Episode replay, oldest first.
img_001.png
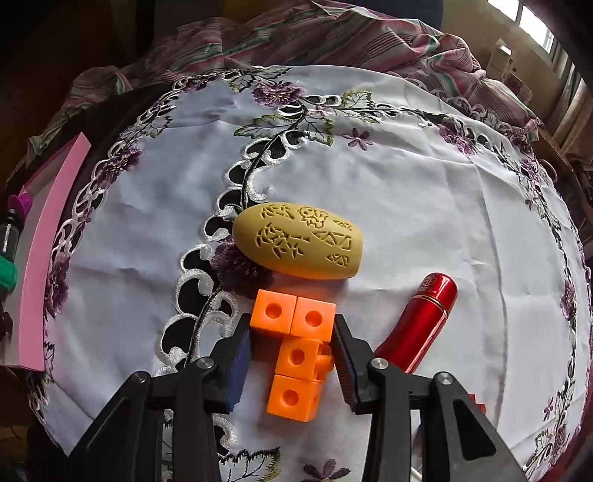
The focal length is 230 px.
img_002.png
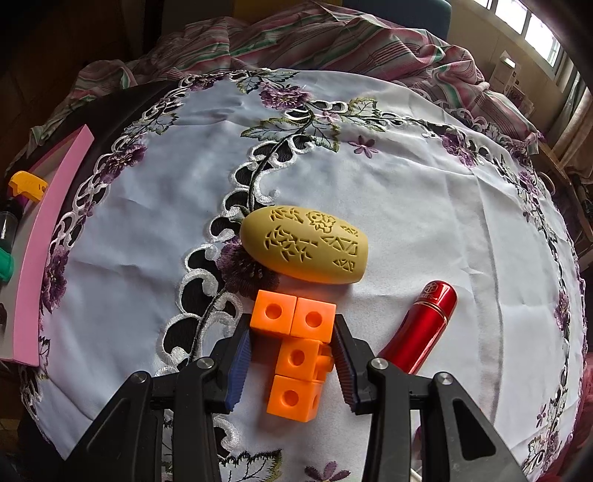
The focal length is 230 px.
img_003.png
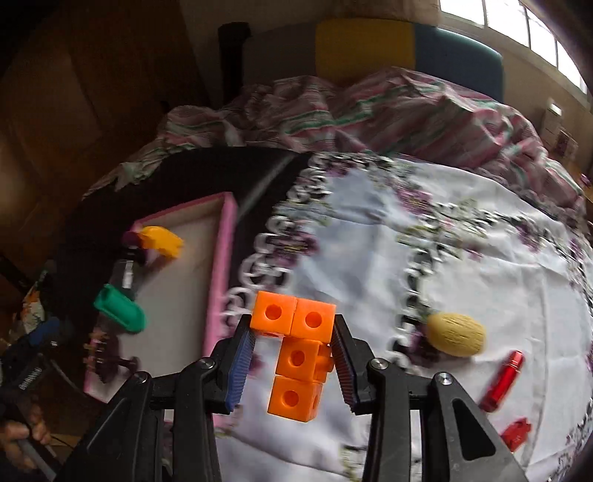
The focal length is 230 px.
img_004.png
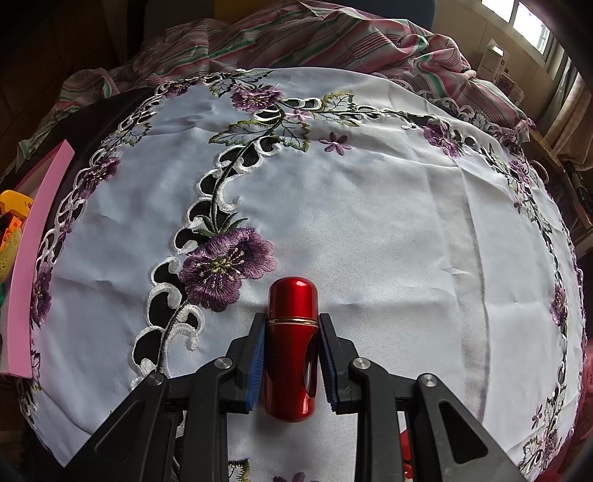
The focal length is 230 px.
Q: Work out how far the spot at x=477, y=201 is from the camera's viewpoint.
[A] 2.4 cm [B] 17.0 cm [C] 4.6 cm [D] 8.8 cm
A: [B] 17.0 cm
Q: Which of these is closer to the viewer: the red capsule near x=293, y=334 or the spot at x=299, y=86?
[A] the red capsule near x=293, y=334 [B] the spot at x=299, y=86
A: [A] the red capsule near x=293, y=334
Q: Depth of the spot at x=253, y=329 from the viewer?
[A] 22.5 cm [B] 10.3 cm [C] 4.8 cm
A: [B] 10.3 cm
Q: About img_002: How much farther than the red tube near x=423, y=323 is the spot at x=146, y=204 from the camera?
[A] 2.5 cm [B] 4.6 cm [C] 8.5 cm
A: [B] 4.6 cm
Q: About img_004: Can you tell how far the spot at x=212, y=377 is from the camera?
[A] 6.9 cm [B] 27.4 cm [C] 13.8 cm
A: [A] 6.9 cm
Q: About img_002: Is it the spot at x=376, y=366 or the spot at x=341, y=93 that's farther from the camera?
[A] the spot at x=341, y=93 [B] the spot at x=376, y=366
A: [A] the spot at x=341, y=93
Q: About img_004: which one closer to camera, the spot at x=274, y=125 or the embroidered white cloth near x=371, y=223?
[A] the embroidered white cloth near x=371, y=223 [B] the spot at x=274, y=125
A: [A] the embroidered white cloth near x=371, y=223
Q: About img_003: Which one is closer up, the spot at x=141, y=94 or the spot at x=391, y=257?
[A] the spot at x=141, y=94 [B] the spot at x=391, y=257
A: [B] the spot at x=391, y=257
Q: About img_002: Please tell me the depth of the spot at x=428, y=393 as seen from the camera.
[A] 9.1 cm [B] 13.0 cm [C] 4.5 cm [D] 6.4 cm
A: [D] 6.4 cm
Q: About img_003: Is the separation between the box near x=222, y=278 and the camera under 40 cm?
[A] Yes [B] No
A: [A] Yes
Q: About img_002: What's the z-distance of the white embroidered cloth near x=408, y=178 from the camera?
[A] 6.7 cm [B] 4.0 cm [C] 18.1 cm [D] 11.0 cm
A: [C] 18.1 cm
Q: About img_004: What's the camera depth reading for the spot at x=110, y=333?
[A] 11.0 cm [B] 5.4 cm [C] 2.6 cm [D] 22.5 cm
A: [A] 11.0 cm
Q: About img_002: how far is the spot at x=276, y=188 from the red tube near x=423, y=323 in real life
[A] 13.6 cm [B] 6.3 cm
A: [A] 13.6 cm
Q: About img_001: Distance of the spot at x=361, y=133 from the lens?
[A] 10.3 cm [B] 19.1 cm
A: [B] 19.1 cm
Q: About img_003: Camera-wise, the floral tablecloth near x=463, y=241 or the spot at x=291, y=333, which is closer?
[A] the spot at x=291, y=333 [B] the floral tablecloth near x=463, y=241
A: [A] the spot at x=291, y=333
